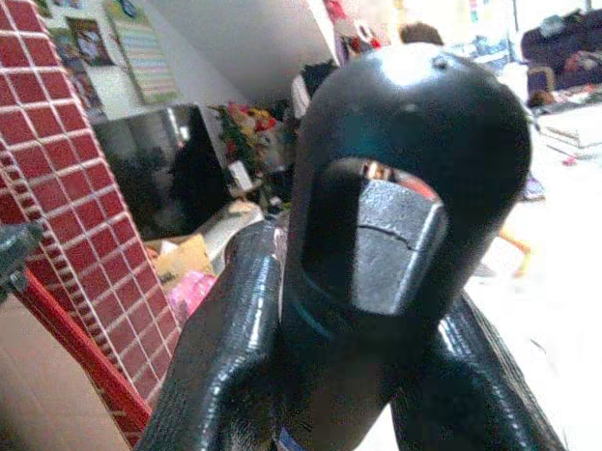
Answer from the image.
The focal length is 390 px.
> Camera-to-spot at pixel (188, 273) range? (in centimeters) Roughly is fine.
108 cm
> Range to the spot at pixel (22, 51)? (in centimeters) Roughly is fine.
57 cm
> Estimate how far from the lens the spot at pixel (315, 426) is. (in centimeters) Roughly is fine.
7 cm
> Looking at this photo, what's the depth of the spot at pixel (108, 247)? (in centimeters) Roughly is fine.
66 cm
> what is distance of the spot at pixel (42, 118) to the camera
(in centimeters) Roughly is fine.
58 cm
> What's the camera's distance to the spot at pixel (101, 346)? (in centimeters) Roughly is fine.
62 cm
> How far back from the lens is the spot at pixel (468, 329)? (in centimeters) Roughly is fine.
6 cm
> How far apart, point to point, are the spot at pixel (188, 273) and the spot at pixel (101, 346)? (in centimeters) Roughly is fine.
46 cm
